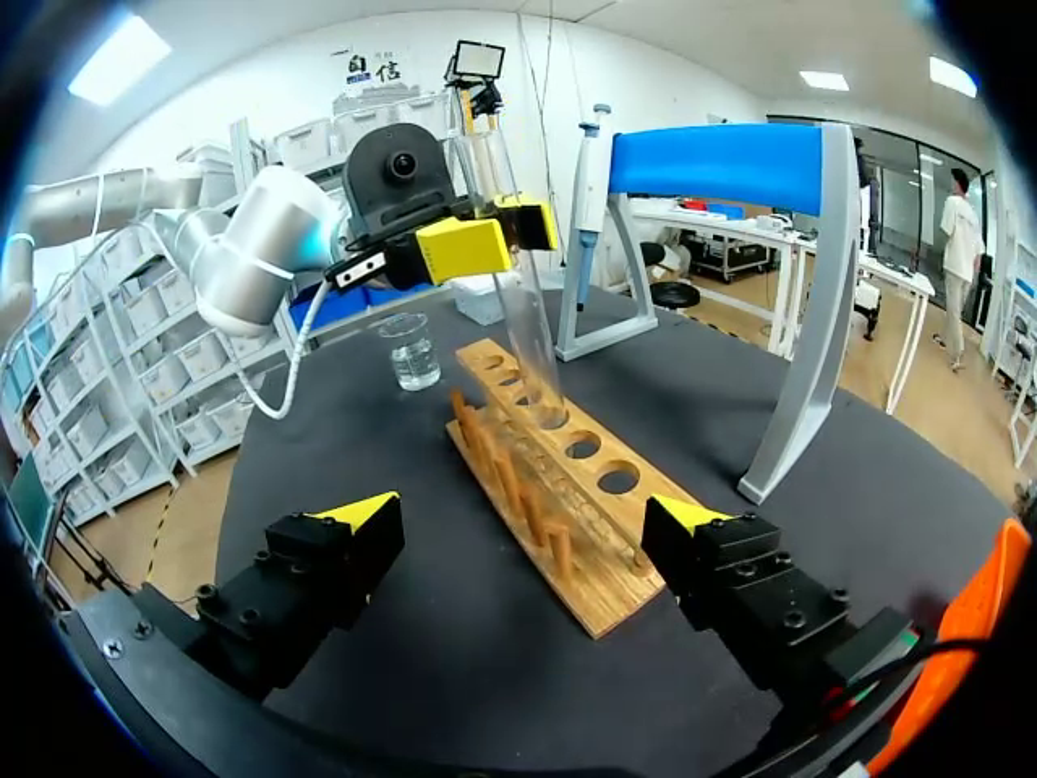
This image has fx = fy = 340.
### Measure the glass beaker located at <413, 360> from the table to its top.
0.079 m

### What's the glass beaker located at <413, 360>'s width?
0.053 m

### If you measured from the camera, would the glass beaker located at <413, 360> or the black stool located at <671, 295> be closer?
the glass beaker

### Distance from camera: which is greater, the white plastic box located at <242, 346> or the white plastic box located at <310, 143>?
the white plastic box located at <242, 346>

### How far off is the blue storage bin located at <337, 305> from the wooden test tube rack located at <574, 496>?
1.694 m

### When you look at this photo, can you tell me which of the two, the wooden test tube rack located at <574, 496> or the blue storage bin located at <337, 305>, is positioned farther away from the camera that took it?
the blue storage bin

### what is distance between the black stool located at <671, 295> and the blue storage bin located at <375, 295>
1.553 m

